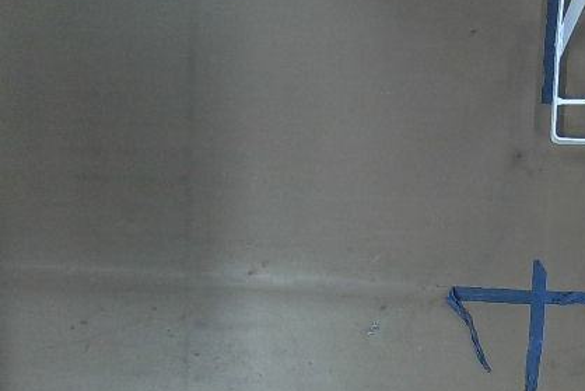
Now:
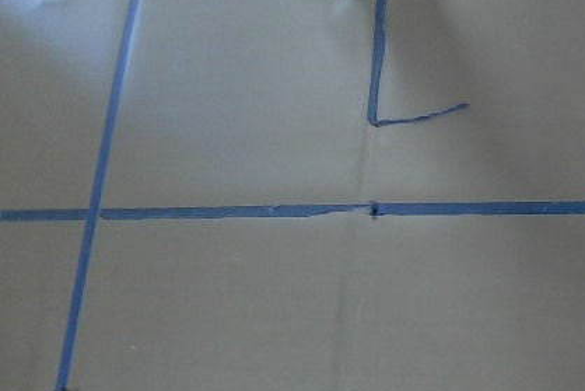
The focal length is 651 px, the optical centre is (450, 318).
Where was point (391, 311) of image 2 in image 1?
[247, 59]
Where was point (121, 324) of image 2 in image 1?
out of view
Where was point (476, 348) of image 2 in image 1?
[340, 101]
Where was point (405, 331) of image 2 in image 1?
[264, 82]
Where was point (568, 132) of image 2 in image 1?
out of view
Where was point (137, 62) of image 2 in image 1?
out of view
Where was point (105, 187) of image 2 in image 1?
out of view
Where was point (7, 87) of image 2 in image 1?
out of view
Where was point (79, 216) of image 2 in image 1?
out of view
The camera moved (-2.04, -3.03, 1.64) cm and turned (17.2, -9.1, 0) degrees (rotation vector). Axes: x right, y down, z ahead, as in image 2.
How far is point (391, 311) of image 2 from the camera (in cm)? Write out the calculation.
In image 1: (247, 59)
Lens distortion: small
Without the rotation = (247, 59) rotated by (-17.2, 9.1, 0) degrees = (366, 272)
Parallax in y = 272 − 311 = -39 px
Pixels from centre = 272 − 318 = -46 px
Depth = (focal length × move down − pixels from centre × move ahead) ÷ parallax = (651 × (-3.03) − (-46) × 1.64) ÷ (-39) = (-1972.53 − (-75.44)) ÷ (-39) = -1897.09 ÷ (-39) = 48.6 cm
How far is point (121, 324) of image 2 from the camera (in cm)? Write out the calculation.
In image 1: out of view, so can't triangulate
Depth by eye ≈ 53.6 cm
